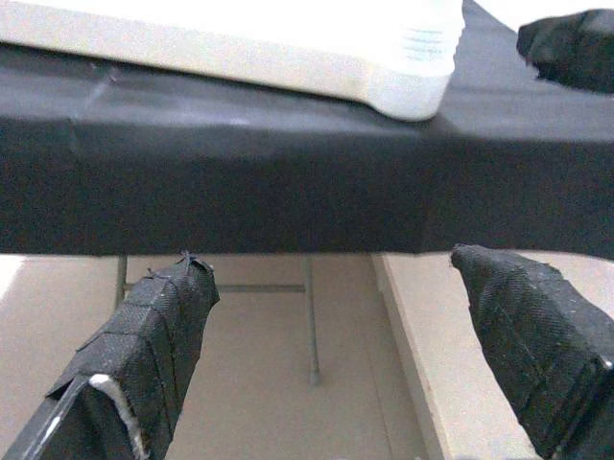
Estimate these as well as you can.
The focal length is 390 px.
Question: Which is at less depth: the surface at (x=408, y=322) or the surface at (x=521, y=378)? Reply in plain English.
Answer: The surface at (x=521, y=378), I think.

Question: how far away is the surface at (x=437, y=31) from the camera in this shot
Report lengths in inches. Reply in plain English.
Answer: The surface at (x=437, y=31) sits about 13.3 inches away.

Question: What's the depth of the surface at (x=554, y=428) in this frame, in inches? Reply in plain English.
Answer: It's roughly 2.7 inches from the lens.

Question: depth of the surface at (x=595, y=418)
Report lengths in inches. Reply in plain English.
Answer: 2.5 inches from the camera.

